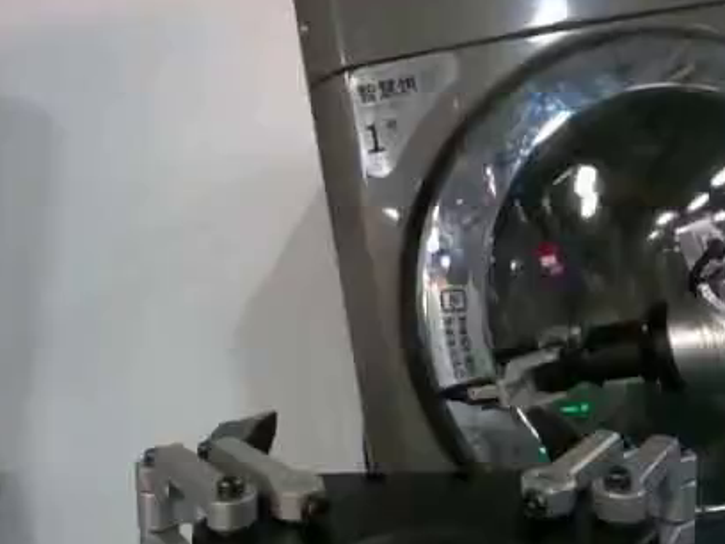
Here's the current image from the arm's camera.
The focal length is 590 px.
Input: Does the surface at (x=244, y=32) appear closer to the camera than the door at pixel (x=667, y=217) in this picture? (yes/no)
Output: no
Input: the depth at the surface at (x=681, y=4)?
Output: 0.70 metres
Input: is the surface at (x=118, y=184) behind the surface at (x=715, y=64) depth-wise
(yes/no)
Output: yes
